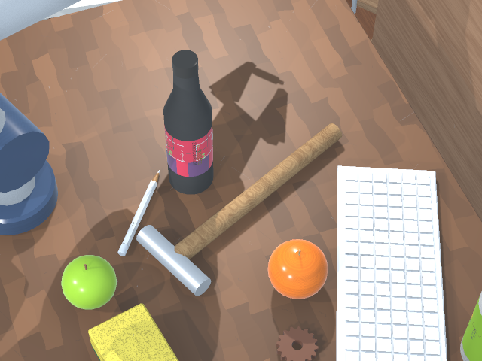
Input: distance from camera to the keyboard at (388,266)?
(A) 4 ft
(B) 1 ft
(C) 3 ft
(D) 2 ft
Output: A
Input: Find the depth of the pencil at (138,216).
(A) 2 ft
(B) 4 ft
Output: B
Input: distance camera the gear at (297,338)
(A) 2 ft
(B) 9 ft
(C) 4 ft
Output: C
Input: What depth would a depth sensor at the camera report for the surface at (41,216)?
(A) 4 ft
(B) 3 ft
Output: A
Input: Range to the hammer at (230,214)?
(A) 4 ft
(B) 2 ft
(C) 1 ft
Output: A
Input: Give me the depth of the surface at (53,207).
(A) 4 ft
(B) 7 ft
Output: A
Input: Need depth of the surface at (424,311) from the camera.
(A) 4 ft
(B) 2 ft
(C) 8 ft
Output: A
